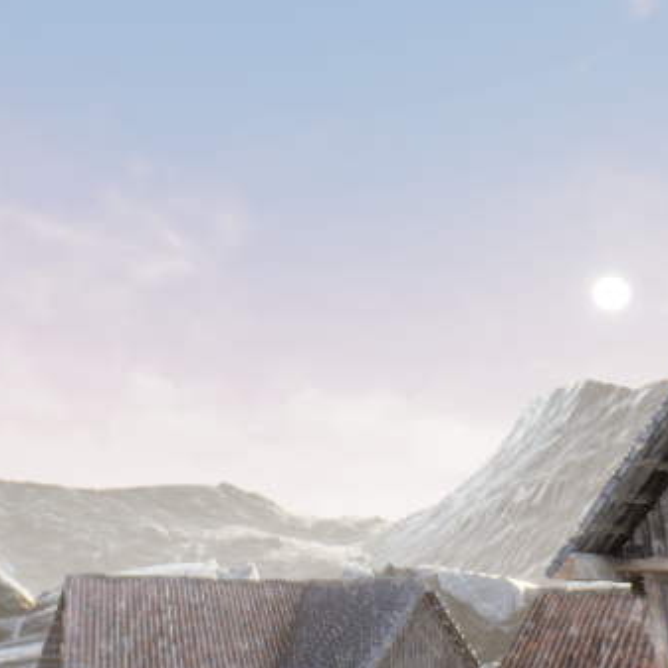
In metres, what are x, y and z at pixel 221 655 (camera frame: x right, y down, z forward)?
(-3.20, 9.31, 19.49)

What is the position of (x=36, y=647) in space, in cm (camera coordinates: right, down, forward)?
(-1396, 1474, 3225)

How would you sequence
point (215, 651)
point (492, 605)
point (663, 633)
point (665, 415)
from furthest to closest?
point (492, 605), point (215, 651), point (663, 633), point (665, 415)

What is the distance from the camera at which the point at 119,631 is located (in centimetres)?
1905

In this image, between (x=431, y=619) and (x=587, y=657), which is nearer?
(x=587, y=657)

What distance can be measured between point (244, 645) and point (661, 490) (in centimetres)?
1658

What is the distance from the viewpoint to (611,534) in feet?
22.8

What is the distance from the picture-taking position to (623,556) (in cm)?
701

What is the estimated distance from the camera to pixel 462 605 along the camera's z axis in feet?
114

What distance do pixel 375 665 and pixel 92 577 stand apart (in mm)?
9412

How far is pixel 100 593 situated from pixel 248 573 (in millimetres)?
21182

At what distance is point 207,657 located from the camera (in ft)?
63.2

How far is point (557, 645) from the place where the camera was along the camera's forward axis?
12971 millimetres

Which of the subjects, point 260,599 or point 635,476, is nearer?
point 635,476

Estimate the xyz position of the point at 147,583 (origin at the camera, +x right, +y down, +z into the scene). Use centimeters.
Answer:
(-572, 772, 2082)

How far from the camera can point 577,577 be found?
22.2 feet

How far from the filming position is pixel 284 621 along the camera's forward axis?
2143 cm

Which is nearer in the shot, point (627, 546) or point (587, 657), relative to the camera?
point (627, 546)

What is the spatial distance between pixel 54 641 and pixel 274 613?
676 centimetres

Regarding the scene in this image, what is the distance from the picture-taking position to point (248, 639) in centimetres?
2034

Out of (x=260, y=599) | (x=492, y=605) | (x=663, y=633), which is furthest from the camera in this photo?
(x=492, y=605)

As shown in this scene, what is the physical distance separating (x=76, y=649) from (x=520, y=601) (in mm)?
23693

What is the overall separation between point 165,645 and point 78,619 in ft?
8.30
